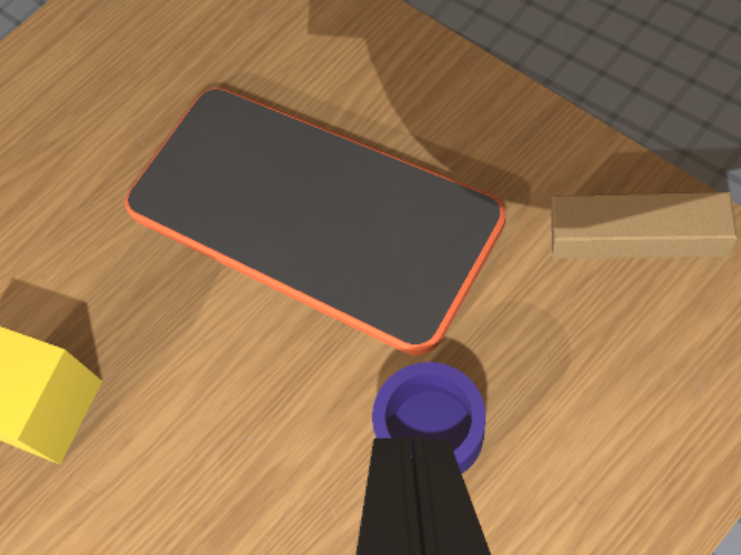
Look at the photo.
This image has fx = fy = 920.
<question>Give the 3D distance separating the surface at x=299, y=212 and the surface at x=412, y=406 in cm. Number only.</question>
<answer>10</answer>
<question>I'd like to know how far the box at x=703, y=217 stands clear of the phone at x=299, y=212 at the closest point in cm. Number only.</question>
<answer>2</answer>
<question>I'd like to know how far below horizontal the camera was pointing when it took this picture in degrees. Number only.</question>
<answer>64</answer>
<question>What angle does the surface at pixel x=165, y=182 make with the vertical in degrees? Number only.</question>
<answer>90</answer>
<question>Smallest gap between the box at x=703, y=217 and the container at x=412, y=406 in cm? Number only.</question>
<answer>7</answer>
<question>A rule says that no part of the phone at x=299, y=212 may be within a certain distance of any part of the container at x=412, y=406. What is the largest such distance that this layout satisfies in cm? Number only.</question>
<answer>1</answer>
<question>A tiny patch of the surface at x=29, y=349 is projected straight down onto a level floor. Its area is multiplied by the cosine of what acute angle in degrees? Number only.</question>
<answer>0</answer>
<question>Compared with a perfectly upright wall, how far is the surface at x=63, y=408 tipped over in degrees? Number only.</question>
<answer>0</answer>
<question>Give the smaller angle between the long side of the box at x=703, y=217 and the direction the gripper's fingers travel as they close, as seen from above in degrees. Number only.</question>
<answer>2</answer>
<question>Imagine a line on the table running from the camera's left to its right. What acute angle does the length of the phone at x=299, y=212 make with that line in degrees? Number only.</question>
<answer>30</answer>
